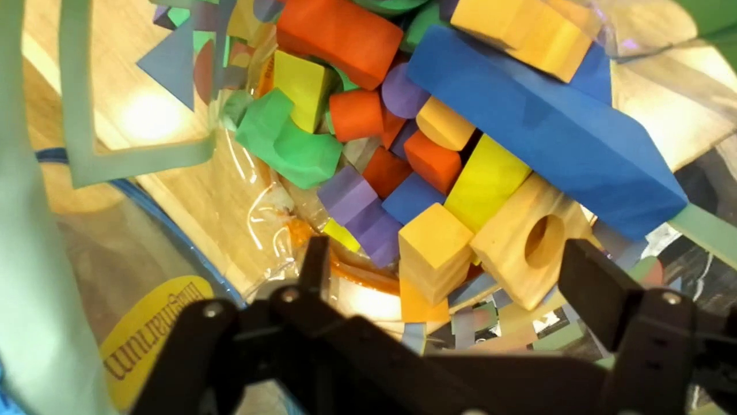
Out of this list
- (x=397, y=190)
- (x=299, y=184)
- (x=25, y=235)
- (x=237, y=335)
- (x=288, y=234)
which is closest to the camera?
(x=237, y=335)

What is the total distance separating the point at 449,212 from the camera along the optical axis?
298 mm

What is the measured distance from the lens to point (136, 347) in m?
0.265

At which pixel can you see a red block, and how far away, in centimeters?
[339,37], 26.9 centimeters

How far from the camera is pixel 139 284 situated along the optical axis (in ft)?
1.028

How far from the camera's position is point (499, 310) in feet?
1.032

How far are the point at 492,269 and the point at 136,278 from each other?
10.17 inches

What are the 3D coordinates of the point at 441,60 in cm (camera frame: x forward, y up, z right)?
(24.7, 8.6, 4.2)

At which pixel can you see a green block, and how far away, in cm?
(288, 141), 34.1 cm

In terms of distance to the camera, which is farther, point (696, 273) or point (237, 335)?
point (696, 273)

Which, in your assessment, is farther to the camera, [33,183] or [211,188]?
[211,188]

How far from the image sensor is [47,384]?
0.579 ft

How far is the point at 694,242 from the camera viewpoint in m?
0.208

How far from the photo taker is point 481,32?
212 mm

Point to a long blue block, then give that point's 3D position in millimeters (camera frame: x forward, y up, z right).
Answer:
(553, 127), at (230, 44, 100)

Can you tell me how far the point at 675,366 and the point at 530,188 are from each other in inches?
7.40

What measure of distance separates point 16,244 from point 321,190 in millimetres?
198

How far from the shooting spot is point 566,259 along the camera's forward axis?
15.6 centimetres

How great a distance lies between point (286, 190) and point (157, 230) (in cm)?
13.7

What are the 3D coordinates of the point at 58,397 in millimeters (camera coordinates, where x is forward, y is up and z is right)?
(180, -81, -132)

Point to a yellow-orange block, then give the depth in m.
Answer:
(435, 242), 0.275 m
